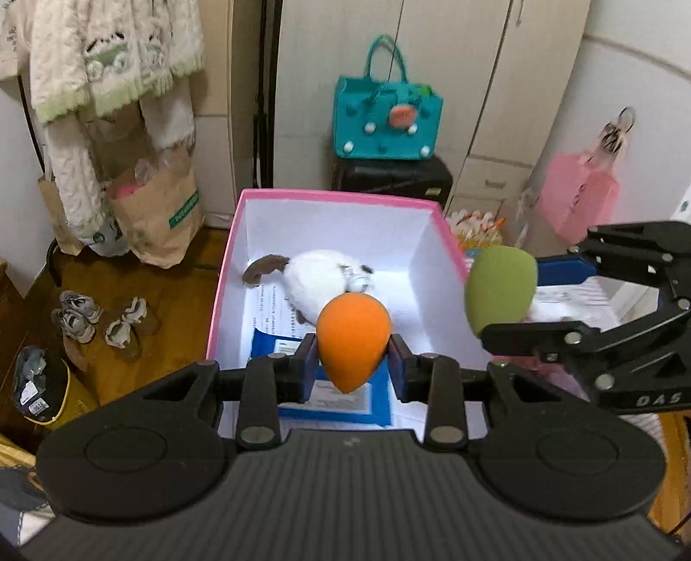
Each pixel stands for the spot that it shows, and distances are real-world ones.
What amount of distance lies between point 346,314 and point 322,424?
0.515ft

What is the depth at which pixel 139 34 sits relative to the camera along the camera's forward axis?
1.715 ft

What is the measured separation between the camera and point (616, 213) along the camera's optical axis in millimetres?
726

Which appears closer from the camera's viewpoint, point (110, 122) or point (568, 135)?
point (110, 122)

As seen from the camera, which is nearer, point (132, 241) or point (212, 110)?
point (132, 241)

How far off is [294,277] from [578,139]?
1.183m

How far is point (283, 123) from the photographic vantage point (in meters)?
0.954

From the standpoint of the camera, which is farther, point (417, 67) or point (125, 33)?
point (417, 67)

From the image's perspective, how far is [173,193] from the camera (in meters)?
0.922

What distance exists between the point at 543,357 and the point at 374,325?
3.25 inches

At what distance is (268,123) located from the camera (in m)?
0.961

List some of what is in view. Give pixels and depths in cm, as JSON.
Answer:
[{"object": "green sponge", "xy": [501, 287], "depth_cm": 15.1}, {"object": "pink bag", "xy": [579, 199], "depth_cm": 84.3}, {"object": "blue flat packet", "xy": [380, 401], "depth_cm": 27.0}, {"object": "black hard-shell suitcase", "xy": [393, 177], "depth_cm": 89.2}, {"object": "orange egg-shaped foam sponge", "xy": [352, 341], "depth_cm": 14.6}]

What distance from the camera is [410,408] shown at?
282 millimetres

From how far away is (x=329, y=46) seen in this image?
0.790 meters

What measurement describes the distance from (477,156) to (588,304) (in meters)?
0.844

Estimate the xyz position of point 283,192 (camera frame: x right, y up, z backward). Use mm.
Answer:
(-65, 73, -309)

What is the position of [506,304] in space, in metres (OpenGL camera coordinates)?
(0.079, -0.019, -0.148)

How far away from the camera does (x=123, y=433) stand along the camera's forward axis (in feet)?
0.160
